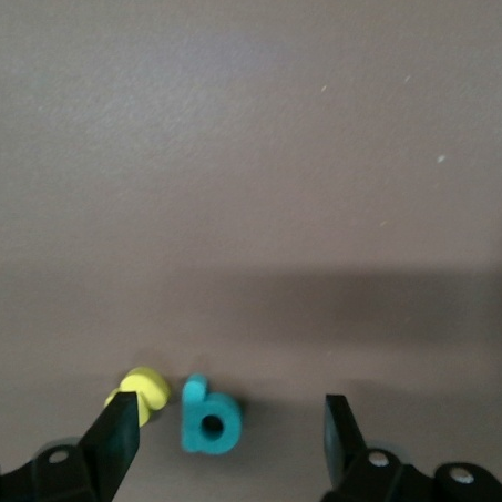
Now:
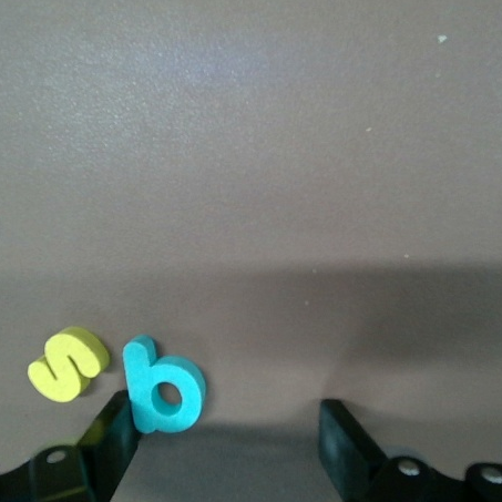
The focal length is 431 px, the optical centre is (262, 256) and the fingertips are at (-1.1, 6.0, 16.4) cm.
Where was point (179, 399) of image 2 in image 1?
[222, 427]
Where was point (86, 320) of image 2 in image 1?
[153, 364]
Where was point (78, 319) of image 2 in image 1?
[145, 363]
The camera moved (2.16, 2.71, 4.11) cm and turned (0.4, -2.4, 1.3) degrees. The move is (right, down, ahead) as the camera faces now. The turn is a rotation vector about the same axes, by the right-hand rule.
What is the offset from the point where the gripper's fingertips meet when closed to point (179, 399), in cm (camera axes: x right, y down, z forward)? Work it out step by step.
Same point in image 1: (222, 427)
Lens distortion: small
With the camera's turn undone = (222, 427) rotated by (-0.4, 2.4, -1.3) degrees = (244, 431)
Shift in x = 244 - 179 = 65 px
Pixels from centre = 244 - 262 = -18 px
Depth = (focal length × move right - pixels from centre × move ahead) / shift = (431 × 2.16 - (-18) × 4.11) / 65 = (930.96 - (-73.98)) / 65 = 1004.94 / 65 = 15.5 cm
Right of the camera = (x - centre x) × depth / focal length = (179 - 262) × 15.5 / 431 = -3.0 cm
Down from the camera = (y - centre y) × depth / focal length = (399 - 256) × 15.5 / 431 = 5.1 cm
Offset = (right, down, depth) - fingertips = (-3.0, 5.1, 15.5) - (-1.1, 6.0, 16.4) = (-1.9, -0.9, -0.9) cm
If I closed now, would that point be between the fingertips? yes
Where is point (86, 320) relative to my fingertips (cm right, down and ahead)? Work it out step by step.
Same point in image 1: (153, 364)
Lens distortion: small
With the camera's turn undone = (153, 364) rotated by (-0.4, 2.4, -1.3) degrees = (174, 368)
Shift in x = 174 - 86 = 88 px
Pixels from centre = 174 - 262 = -88 px
Depth = (focal length × move right - pixels from centre × move ahead) / shift = (431 × 2.16 - (-88) × 4.11) / 88 = (930.96 - (-361.68)) / 88 = 1292.64 / 88 = 14.7 cm
Right of the camera = (x - centre x) × depth / focal length = (86 - 262) × 14.7 / 431 = -6.0 cm
Down from the camera = (y - centre y) × depth / focal length = (320 - 256) × 14.7 / 431 = 2.2 cm
Offset = (right, down, depth) - fingertips = (-6.0, 2.2, 14.7) - (-1.1, 6.0, 16.4) = (-4.9, -3.8, -1.7) cm
If I closed now, would that point be between the fingertips? no
